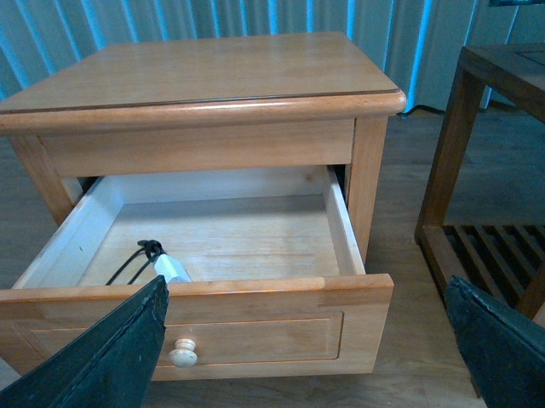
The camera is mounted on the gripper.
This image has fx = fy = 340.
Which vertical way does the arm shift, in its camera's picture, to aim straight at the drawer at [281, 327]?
down
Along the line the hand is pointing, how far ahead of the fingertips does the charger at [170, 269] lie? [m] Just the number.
0.230
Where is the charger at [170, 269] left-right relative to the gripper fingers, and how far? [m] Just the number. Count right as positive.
-0.128
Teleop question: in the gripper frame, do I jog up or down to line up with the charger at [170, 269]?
down
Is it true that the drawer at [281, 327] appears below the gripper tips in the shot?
yes
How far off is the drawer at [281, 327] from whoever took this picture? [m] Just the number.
0.303
